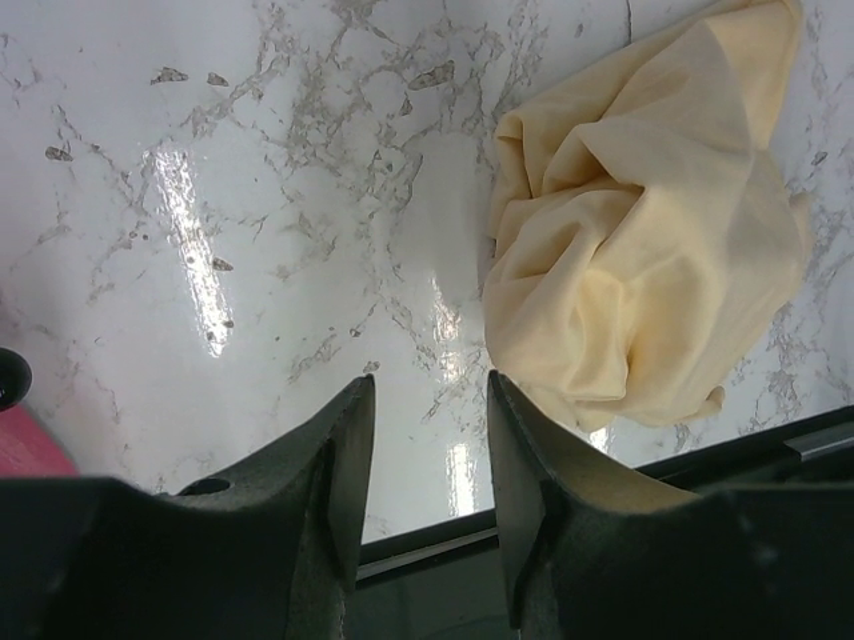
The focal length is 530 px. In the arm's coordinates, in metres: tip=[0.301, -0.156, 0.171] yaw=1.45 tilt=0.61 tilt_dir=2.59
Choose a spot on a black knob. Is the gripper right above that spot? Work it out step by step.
Black knob: pixel (16, 374)
Going straight down, the gripper lands at: (353, 265)
Offset right in the picture ≈ -0.158 m
Offset up in the picture ≈ -0.031 m
Picture right, in the arm's axes = (cos(yaw), sin(yaw)) = (cos(1.45), sin(1.45)) = (0.121, 0.993)
Picture up, in the arm's axes = (-sin(yaw), cos(yaw)) = (-0.993, 0.121)
Move = offset right × picture right + offset up × picture up = -0.158 × (0.121, 0.993) + (-0.031) × (-0.993, 0.121) = (0.012, -0.161) m
Goal = tip + move = (0.301, -0.156) + (0.012, -0.161) = (0.313, -0.317) m
Length of the move = √(0.012² + (-0.161)²) = 0.161 m
Lined up (within 0.02 m)? 0.161 ≥ 0.02, so no
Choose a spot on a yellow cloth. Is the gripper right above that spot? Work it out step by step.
Yellow cloth: pixel (647, 230)
Going straight down, the gripper lands at: (353, 265)
Offset right in the picture ≈ 0.085 m
Offset up in the picture ≈ 0.037 m
Picture right, in the arm's axes = (cos(yaw), sin(yaw)) = (cos(1.45), sin(1.45)) = (0.121, 0.993)
Picture up, in the arm's axes = (-sin(yaw), cos(yaw)) = (-0.993, 0.121)
Move = offset right × picture right + offset up × picture up = 0.085 × (0.121, 0.993) + 0.037 × (-0.993, 0.121) = (-0.026, 0.089) m
Goal = tip + move = (0.301, -0.156) + (-0.026, 0.089) = (0.275, -0.067) m
Length of the move = √((-0.026)² + 0.089²) = 0.093 m
Lined up (within 0.02 m)? 0.093 ≥ 0.02, so no
